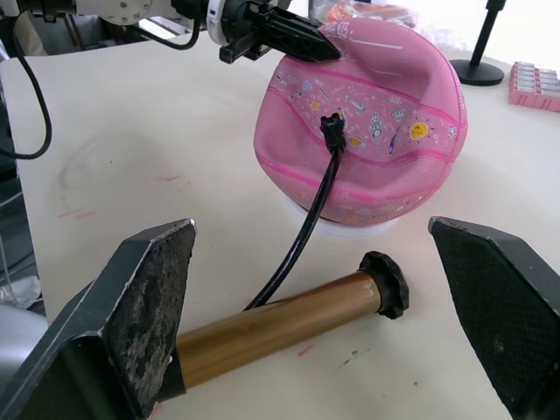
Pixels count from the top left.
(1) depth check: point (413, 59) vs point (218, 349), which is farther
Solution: point (413, 59)
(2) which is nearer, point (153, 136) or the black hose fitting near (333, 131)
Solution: the black hose fitting near (333, 131)
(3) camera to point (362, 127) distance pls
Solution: ~27.9 centimeters
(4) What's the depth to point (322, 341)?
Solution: ~22.5 centimeters
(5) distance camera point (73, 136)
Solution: ~43.1 centimeters
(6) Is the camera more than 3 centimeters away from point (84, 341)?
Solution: yes
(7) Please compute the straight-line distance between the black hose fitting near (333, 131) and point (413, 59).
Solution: ~7.4 centimeters
